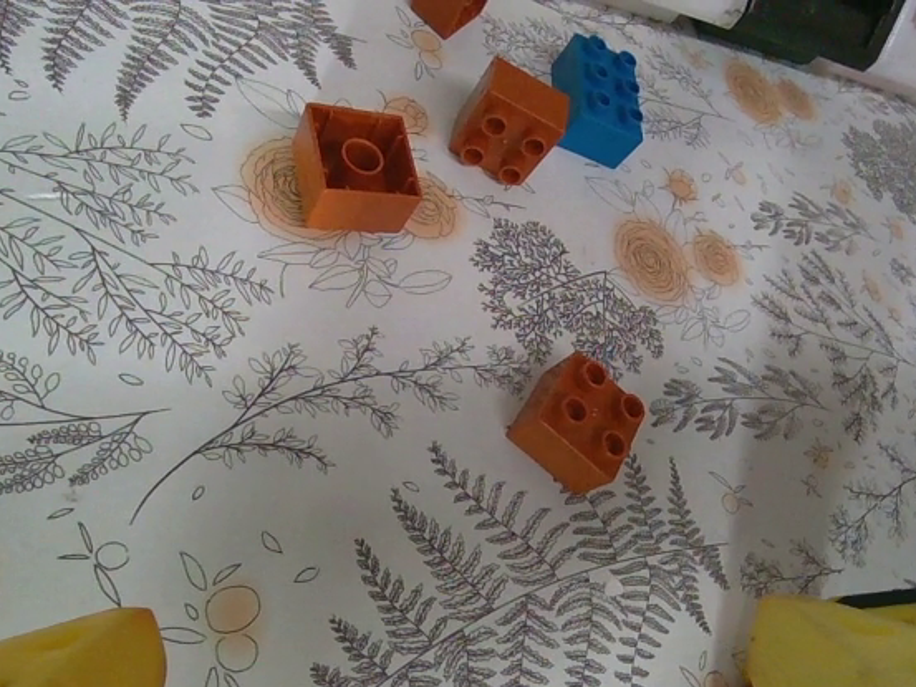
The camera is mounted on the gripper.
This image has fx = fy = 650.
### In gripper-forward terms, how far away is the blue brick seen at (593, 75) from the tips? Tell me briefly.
Around 0.223 metres to go.

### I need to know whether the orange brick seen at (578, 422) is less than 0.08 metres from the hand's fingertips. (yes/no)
No.

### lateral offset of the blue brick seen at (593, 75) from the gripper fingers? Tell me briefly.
Roughly 0.059 metres to the right.

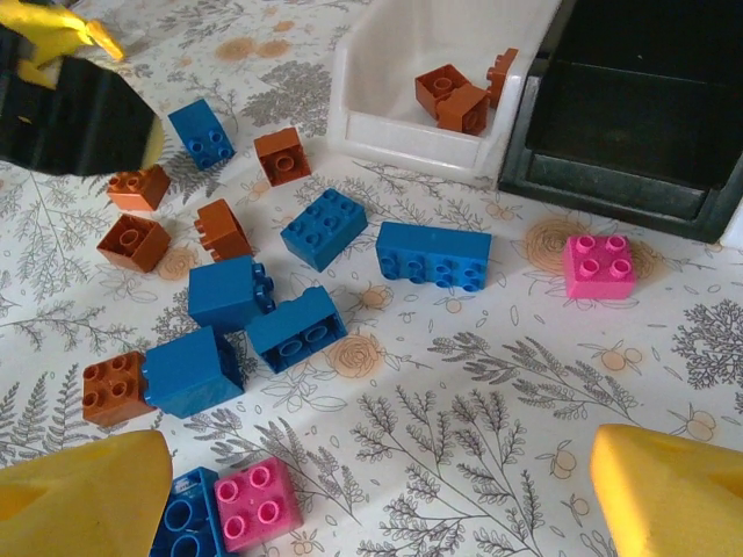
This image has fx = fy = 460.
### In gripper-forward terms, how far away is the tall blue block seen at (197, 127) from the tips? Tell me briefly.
Around 0.290 metres to go.

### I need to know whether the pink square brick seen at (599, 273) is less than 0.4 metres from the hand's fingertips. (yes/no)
Yes.

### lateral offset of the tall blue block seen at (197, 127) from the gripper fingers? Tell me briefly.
Roughly 0.133 metres to the left.

